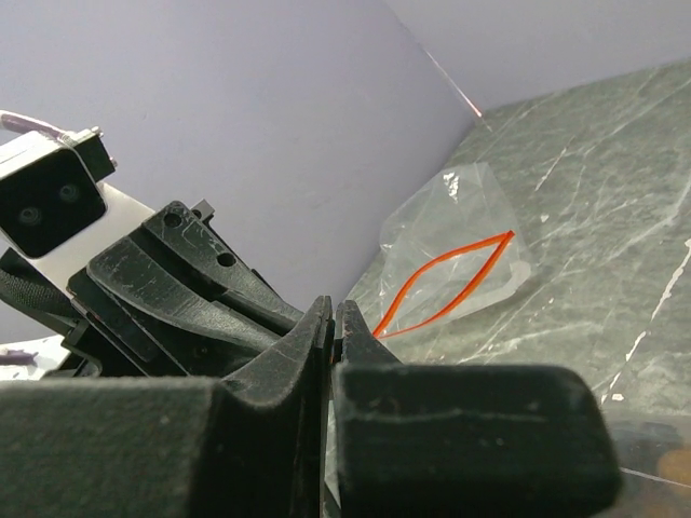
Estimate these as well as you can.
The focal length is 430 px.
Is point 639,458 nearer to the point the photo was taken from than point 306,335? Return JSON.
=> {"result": false}
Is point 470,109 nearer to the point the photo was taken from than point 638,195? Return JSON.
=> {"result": false}
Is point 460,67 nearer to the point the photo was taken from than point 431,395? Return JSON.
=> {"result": false}
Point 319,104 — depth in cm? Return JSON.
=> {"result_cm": 77.0}
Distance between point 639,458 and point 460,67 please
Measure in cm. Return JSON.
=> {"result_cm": 73.4}
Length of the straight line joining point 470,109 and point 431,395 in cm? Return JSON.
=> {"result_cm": 96.1}
